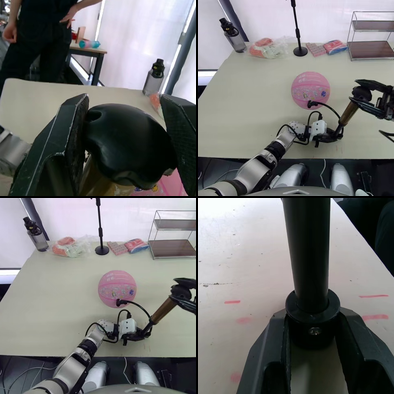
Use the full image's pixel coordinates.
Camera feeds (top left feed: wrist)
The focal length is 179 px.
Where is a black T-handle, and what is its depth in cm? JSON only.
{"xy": [127, 144], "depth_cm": 7.0}
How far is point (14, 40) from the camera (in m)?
1.199
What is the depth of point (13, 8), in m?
1.108
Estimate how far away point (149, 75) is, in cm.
93.6
